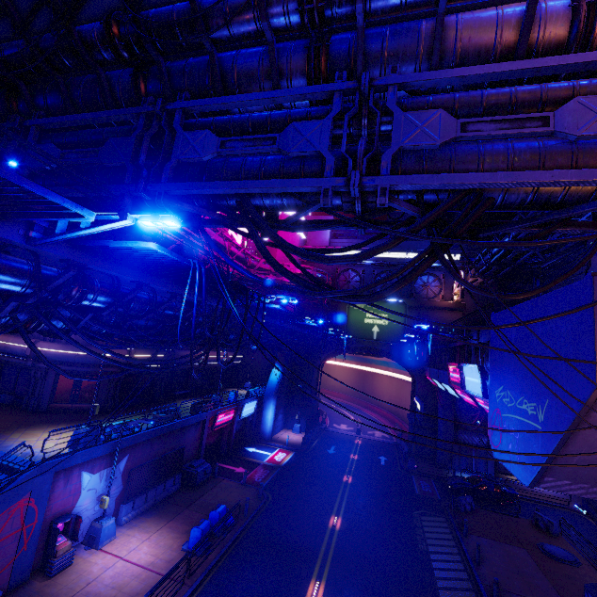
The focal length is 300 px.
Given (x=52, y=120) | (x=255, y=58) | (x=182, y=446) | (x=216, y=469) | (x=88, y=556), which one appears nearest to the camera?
(x=255, y=58)

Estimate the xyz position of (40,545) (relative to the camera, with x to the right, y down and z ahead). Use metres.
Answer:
(-11.22, 10.74, 13.16)

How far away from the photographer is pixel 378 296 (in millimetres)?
6108

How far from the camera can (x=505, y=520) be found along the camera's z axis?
2267 cm

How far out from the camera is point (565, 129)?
197 inches

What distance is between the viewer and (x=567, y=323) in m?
8.21

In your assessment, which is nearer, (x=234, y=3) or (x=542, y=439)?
(x=234, y=3)

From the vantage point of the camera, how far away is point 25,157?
8.59 m

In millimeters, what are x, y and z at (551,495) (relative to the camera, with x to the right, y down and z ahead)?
(23974, 18702, 28538)

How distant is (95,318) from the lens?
9.37m

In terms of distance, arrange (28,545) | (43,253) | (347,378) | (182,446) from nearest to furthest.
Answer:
(43,253)
(28,545)
(182,446)
(347,378)

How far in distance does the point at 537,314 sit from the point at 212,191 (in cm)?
1068

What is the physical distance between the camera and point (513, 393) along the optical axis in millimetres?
11163

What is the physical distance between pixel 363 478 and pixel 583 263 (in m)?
28.0

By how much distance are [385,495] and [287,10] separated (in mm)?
29664

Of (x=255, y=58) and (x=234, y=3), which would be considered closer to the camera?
(x=234, y=3)

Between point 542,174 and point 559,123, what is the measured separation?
1033 millimetres

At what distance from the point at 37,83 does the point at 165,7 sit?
19.1 feet

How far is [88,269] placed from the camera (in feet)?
24.8

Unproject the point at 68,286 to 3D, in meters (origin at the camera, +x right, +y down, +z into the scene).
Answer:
(-5.78, -0.30, 7.59)

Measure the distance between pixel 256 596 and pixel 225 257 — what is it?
1546 cm

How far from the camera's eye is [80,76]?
356 inches

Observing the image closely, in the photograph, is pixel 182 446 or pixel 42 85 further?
pixel 182 446
